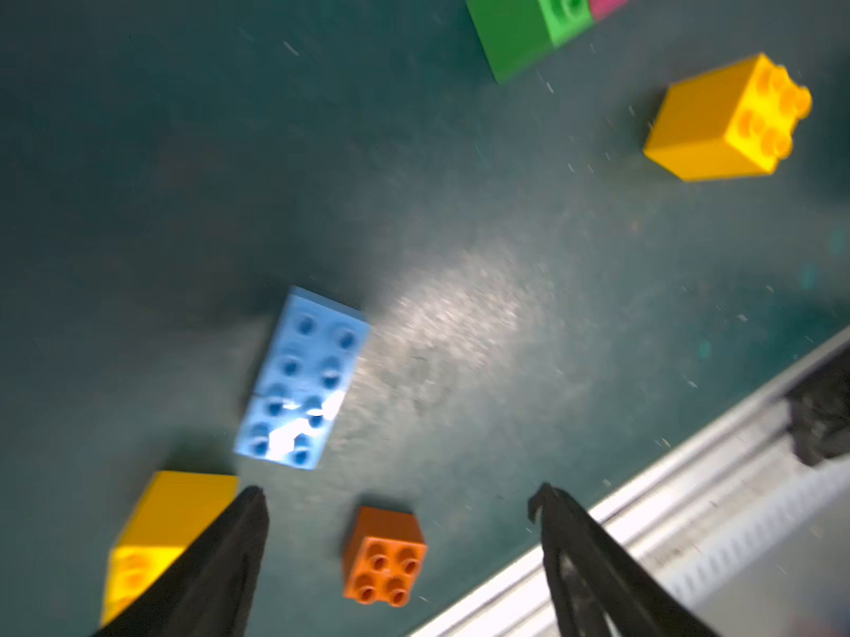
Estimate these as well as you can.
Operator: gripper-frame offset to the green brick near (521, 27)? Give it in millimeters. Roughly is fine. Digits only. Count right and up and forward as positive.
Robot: (41, 114, 88)
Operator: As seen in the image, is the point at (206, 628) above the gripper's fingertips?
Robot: No
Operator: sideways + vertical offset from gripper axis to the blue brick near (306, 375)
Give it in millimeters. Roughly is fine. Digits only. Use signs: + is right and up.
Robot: (-37, 6)
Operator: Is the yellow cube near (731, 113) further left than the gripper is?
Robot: No
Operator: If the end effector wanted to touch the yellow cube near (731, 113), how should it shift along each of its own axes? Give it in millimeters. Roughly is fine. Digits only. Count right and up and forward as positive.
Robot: (128, 90, 94)
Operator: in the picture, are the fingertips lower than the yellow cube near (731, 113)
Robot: Yes
